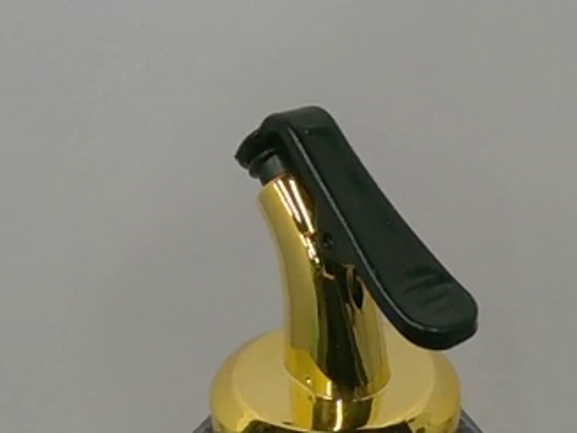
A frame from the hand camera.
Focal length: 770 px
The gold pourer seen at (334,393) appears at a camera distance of 10 centimetres.
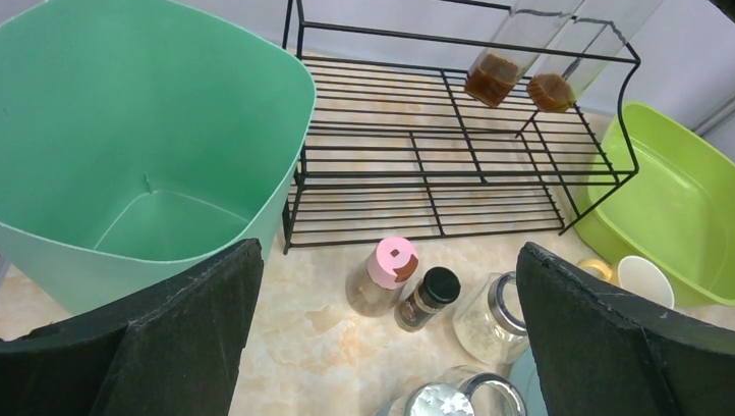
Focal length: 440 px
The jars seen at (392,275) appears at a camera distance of 45 centimetres.
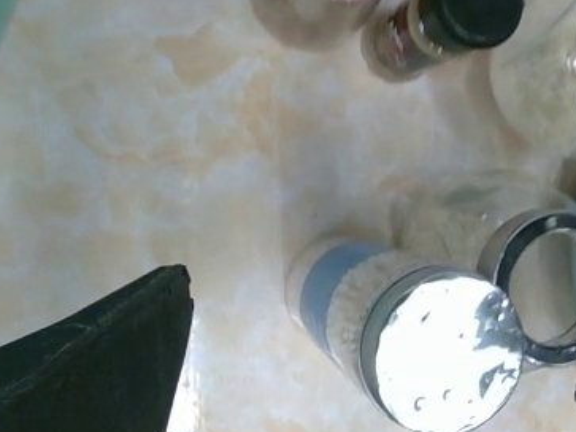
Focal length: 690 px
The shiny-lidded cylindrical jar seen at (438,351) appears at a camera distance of 22 centimetres.
